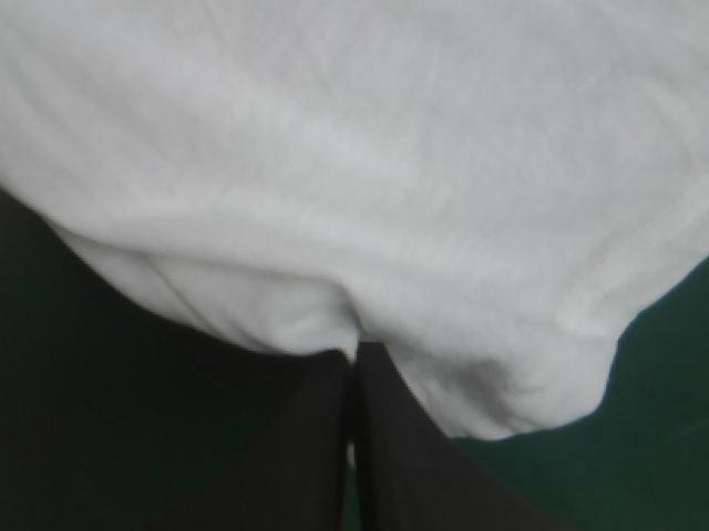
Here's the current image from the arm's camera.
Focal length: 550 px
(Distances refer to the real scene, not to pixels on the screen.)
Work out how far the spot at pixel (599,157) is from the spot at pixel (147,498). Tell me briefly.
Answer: approx 5.3 in
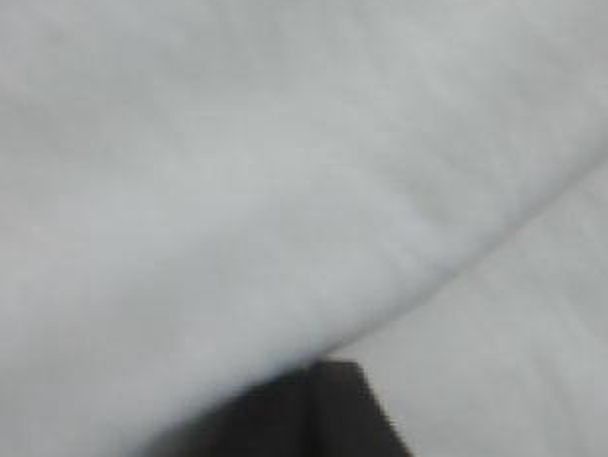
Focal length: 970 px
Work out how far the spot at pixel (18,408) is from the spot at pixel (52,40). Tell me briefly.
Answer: approx 1.7 in
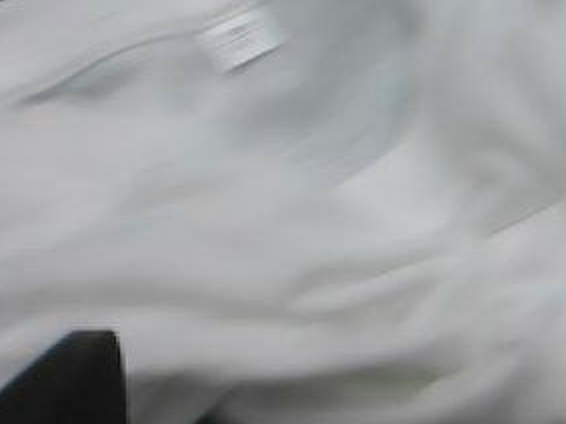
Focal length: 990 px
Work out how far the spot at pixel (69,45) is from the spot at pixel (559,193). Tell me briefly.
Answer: approx 5.0 in
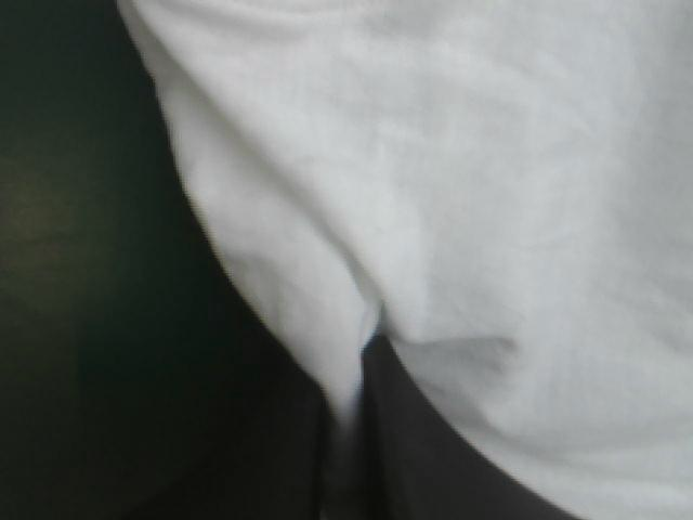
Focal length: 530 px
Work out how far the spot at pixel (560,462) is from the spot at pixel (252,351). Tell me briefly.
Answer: approx 3.0 in
